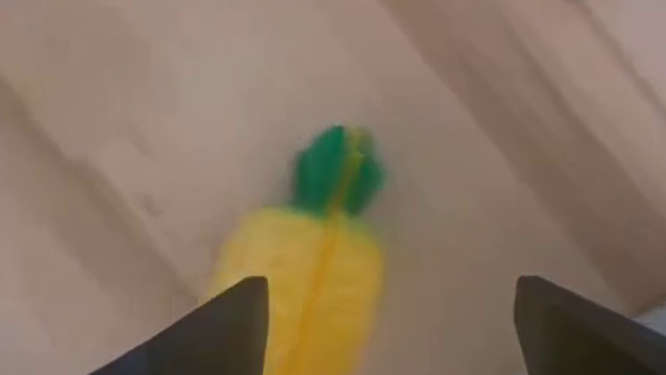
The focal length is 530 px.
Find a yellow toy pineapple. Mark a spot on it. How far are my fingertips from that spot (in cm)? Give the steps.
Where the fingertips would meet: pixel (401, 292), depth ≈ 10.9 cm
Yellow toy pineapple: pixel (306, 289), depth ≈ 13.6 cm
Ahead = object depth - fingertip depth = 13.6 - 10.9 = 2.7 cm
Right of the fingertips ≈ -2.2 cm
Down from the fingertips ≈ 0.4 cm
Total distance = √(ahead² + right² + down²) = √(2.7² + (-2.2)² + 0.4²) = 3.5 cm
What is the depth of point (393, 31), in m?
0.174
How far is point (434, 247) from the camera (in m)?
0.176
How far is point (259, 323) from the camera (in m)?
0.096
